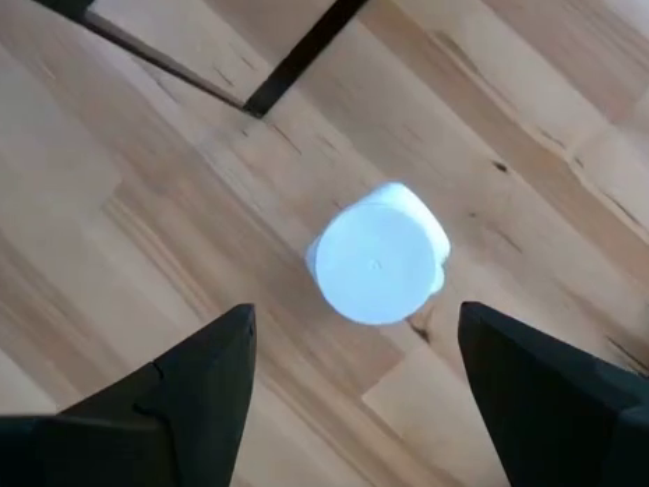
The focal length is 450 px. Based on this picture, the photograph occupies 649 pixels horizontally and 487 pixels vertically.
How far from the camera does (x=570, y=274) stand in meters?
0.218

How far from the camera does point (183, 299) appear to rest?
0.242 m

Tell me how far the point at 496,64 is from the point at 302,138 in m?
0.098

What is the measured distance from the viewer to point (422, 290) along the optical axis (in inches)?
5.65

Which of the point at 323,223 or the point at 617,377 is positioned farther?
the point at 323,223

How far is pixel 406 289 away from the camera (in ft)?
0.472

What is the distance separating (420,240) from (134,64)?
0.599 feet

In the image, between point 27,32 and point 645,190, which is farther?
point 27,32

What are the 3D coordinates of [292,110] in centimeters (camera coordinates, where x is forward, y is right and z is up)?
(22.6, -1.6, 6.6)

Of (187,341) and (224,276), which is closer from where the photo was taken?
(187,341)

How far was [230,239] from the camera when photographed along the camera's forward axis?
0.774 ft

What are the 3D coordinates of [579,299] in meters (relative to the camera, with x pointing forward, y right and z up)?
(0.218, 0.123, -0.027)

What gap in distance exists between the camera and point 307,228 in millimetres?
231

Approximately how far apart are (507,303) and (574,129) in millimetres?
88

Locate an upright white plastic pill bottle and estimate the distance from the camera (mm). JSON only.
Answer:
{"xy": [378, 254], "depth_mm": 143}

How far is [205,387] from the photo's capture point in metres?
0.070

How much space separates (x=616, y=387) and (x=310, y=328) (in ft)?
0.584

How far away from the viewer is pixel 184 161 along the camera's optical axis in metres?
0.235
